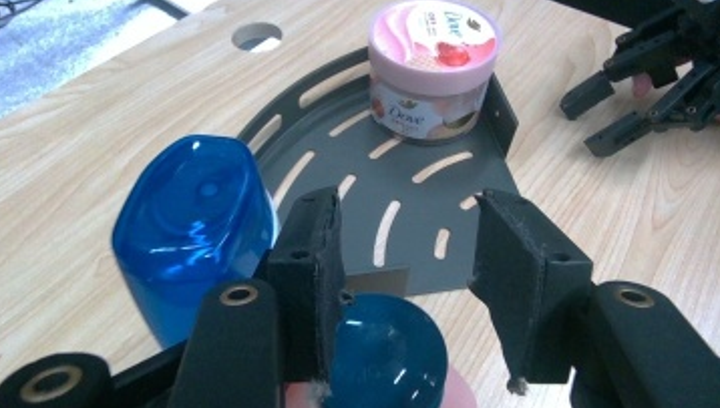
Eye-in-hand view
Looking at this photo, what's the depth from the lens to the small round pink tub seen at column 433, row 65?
around 29.6 cm
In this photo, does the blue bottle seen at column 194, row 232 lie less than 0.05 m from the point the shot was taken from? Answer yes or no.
no
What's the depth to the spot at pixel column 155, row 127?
around 36.4 cm
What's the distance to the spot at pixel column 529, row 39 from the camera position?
around 43.8 cm
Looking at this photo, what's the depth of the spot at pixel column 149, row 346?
around 25.5 cm
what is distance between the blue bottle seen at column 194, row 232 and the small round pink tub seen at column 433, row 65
around 23.3 cm
